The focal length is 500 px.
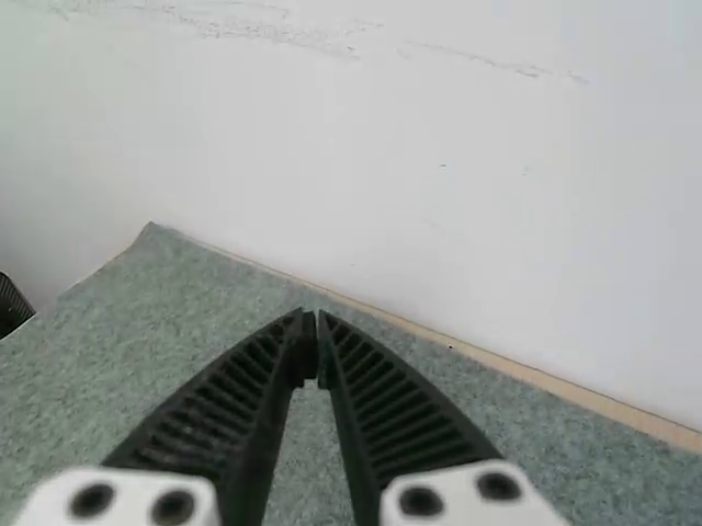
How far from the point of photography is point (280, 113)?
351 mm

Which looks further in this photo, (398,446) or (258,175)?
(258,175)

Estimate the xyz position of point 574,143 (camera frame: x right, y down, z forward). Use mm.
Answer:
(120, -59, 262)

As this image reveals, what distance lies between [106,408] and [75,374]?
0.163 ft

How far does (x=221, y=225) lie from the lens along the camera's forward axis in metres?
0.477

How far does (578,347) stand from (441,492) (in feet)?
1.034

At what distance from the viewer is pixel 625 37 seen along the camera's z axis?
0.729 feet

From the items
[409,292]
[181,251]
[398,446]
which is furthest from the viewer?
[181,251]

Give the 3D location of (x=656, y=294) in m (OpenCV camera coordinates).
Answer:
(0.183, 0.023, 0.295)

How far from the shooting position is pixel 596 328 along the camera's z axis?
332 millimetres

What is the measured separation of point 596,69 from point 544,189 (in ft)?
0.233

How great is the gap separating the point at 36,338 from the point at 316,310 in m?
0.246

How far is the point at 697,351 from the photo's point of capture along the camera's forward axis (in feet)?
1.002

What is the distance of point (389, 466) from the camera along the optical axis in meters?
0.084

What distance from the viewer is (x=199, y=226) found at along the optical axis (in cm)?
49.8

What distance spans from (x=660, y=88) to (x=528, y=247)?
118 mm

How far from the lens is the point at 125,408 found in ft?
1.240

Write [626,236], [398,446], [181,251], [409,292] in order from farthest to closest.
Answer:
[181,251] → [409,292] → [626,236] → [398,446]

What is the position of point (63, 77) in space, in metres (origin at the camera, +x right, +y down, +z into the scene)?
(-0.256, -0.162, 0.453)

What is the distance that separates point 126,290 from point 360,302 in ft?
0.718

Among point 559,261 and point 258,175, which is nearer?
point 559,261

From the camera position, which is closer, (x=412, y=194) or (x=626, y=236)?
(x=626, y=236)

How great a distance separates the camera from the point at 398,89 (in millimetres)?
293
